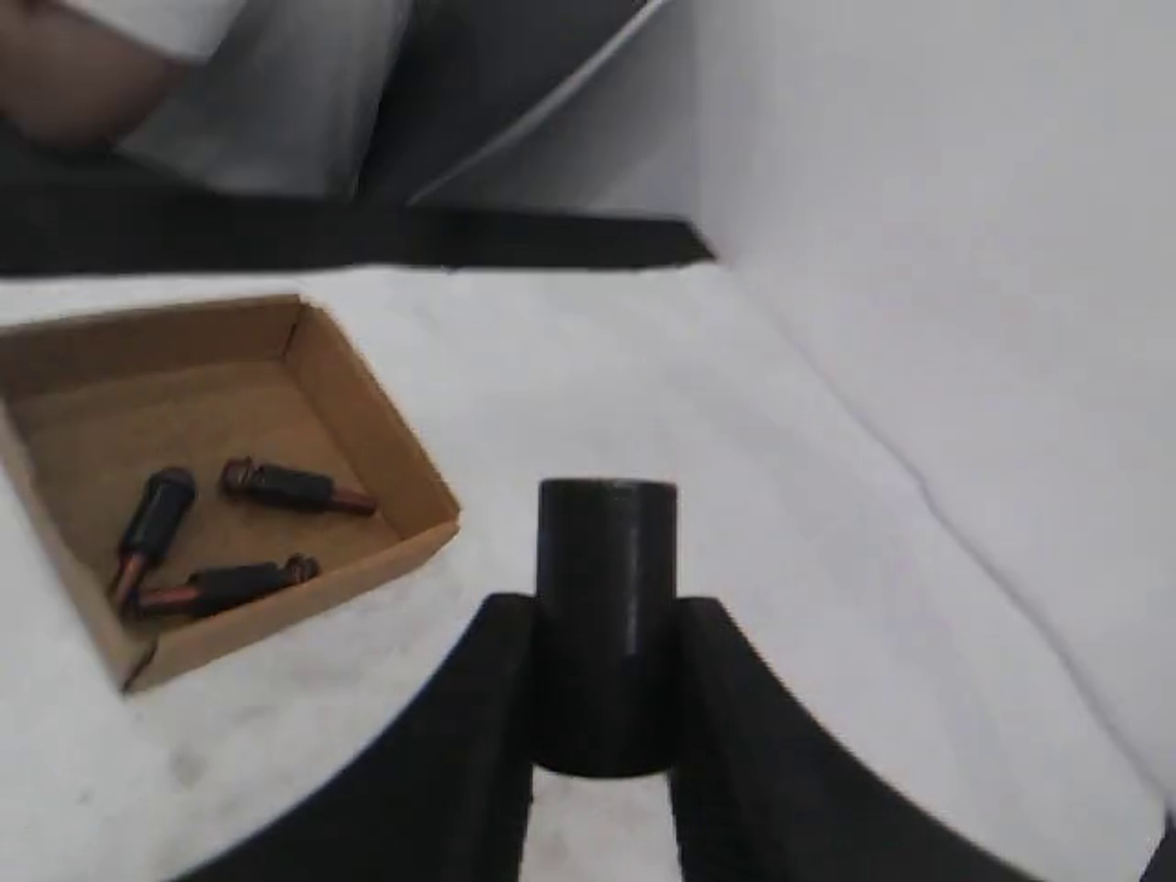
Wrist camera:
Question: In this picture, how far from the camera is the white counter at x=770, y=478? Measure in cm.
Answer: 69.7 cm.

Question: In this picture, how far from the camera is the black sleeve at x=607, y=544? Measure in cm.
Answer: 10.4 cm.

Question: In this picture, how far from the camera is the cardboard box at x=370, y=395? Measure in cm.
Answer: 46.4 cm.

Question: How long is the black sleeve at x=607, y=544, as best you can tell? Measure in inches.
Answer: 1.3 in.

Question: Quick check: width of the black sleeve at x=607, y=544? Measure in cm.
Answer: 1.6 cm.

